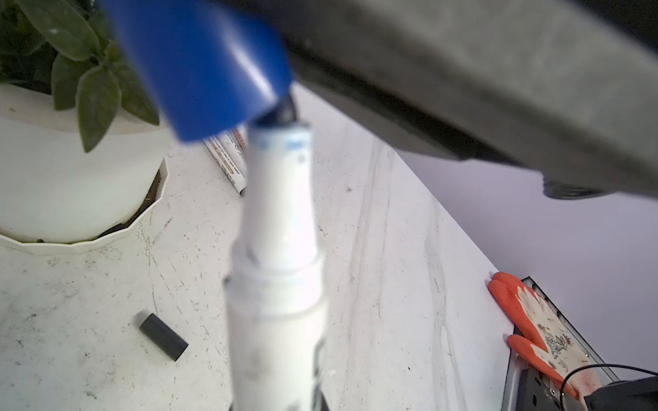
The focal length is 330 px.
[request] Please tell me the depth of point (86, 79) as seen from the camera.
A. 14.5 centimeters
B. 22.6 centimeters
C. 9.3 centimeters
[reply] C.
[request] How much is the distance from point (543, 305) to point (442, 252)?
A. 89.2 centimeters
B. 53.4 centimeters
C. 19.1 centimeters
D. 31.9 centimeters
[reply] C.
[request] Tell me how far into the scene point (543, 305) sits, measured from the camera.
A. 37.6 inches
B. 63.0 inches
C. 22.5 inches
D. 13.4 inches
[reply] C.
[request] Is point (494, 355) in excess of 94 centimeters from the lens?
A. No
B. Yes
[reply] A.
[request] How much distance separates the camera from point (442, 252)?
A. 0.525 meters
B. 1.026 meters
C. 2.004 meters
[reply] A.
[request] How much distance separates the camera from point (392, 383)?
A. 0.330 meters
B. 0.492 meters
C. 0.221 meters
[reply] A.
